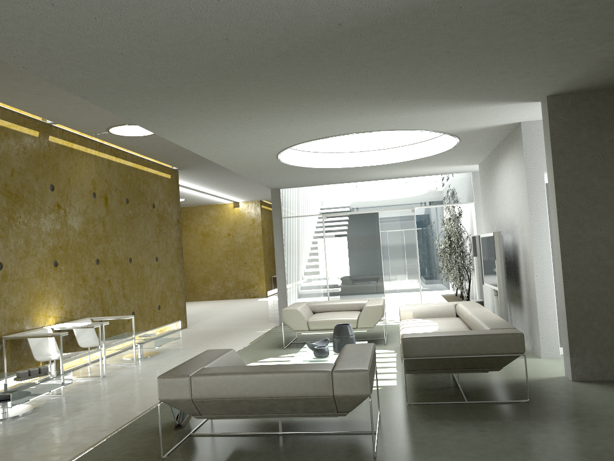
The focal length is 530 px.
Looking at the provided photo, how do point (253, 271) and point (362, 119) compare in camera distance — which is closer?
point (362, 119)

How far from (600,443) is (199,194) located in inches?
524

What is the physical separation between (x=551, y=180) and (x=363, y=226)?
5.33m

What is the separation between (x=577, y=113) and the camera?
5036 mm

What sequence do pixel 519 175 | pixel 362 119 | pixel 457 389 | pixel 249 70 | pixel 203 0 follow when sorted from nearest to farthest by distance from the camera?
pixel 203 0
pixel 249 70
pixel 457 389
pixel 362 119
pixel 519 175

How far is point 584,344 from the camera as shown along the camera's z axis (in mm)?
4958

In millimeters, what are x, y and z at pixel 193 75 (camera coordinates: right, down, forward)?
(-827, -1129, 3872)

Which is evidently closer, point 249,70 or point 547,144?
point 249,70

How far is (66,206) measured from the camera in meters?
7.28

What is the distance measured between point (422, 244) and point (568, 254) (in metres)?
11.2

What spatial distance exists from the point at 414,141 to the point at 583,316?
3.97 metres

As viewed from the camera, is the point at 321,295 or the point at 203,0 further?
the point at 321,295

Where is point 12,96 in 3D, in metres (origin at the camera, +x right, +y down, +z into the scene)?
(-3.25, -1.48, 5.88)

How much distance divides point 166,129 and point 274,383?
3004 millimetres

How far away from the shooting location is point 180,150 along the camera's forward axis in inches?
366

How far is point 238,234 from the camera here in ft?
59.5

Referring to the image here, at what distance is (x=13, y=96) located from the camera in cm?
586

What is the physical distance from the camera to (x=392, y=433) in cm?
390

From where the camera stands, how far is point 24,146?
653 centimetres

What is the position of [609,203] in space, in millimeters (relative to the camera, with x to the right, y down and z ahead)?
(2825, -255, 4966)

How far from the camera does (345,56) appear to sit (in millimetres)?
3698

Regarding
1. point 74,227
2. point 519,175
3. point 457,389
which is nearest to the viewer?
point 457,389

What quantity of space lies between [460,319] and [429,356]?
7.25 feet
